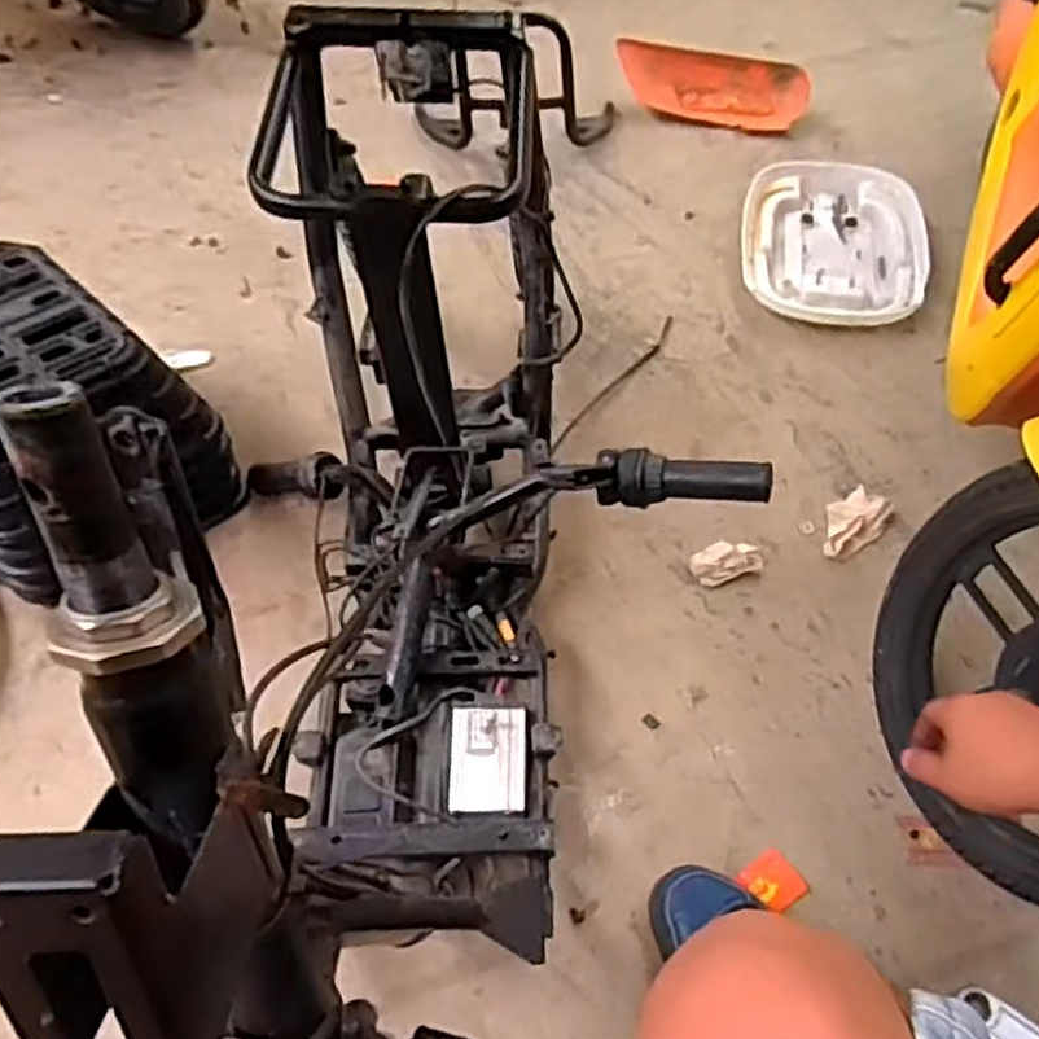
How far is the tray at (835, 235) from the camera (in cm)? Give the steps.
Edge pixels: (739, 245), (930, 245)
Physical size ≈ 29.4 cm
Size in the image = 930 − 739 = 191 px
Focal length ≈ 900 px
Depth = focal length × physical size / size in the image = 900 × 29.4 / 191 = 138.5 cm
